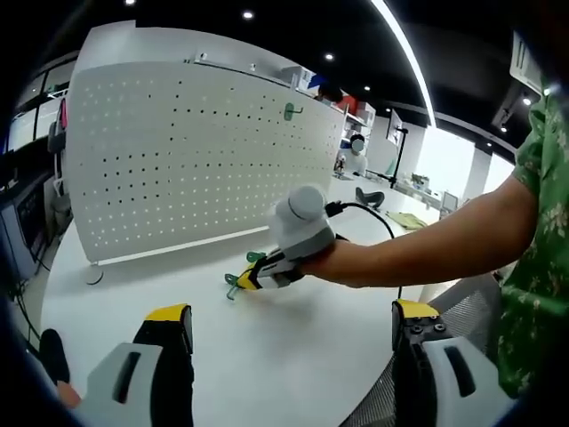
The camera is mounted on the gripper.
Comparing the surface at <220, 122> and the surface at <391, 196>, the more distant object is the surface at <391, 196>.
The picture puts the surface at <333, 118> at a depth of 50.8 centimeters.
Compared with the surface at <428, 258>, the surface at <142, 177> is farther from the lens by 8.9 centimeters.
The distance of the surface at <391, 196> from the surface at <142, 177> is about 160.5 centimeters.
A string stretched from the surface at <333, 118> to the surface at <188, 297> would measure 58.5 centimeters.
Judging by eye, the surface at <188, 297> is 25.6 centimeters from the camera.
